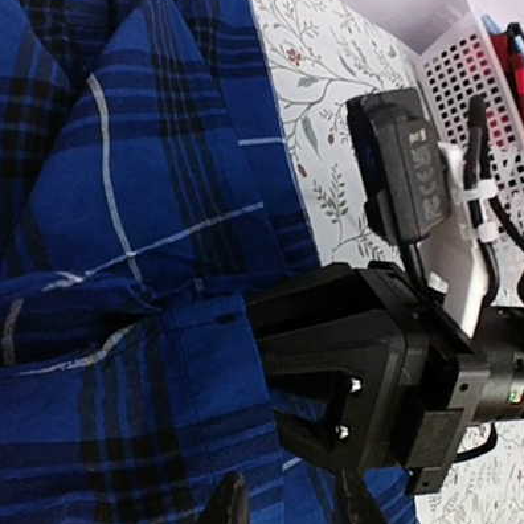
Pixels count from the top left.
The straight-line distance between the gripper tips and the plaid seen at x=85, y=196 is 4.6 in.
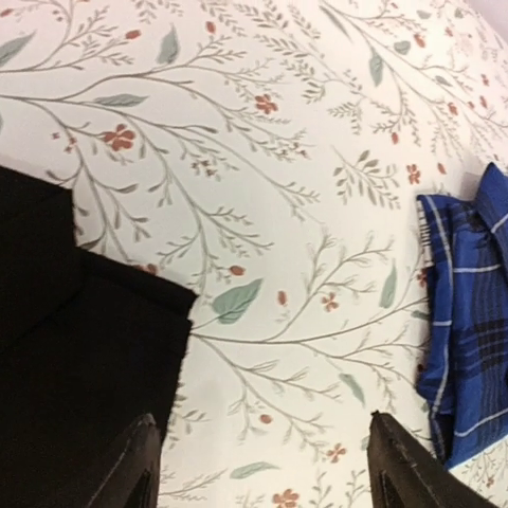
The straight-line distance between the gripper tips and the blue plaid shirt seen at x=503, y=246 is 9.9 in.
